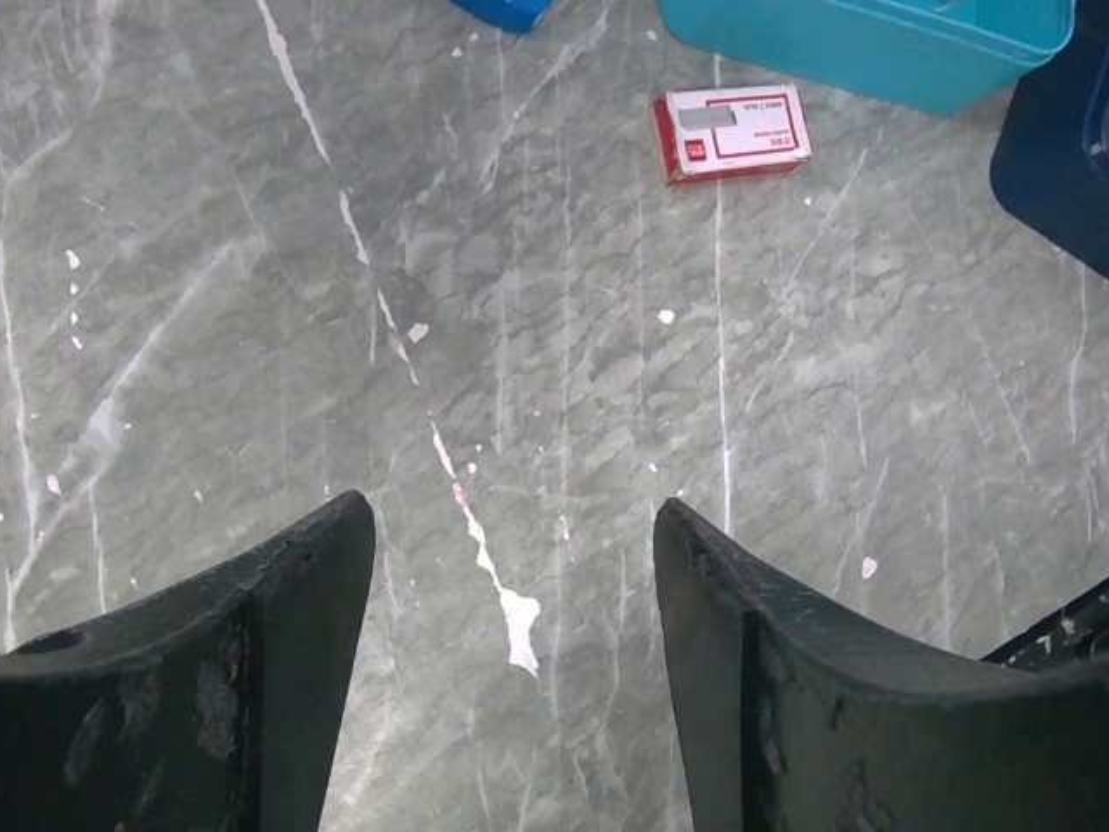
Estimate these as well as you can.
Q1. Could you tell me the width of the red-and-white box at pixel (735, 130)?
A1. ~0.039 m

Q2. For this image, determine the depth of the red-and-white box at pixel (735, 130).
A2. ~0.336 m

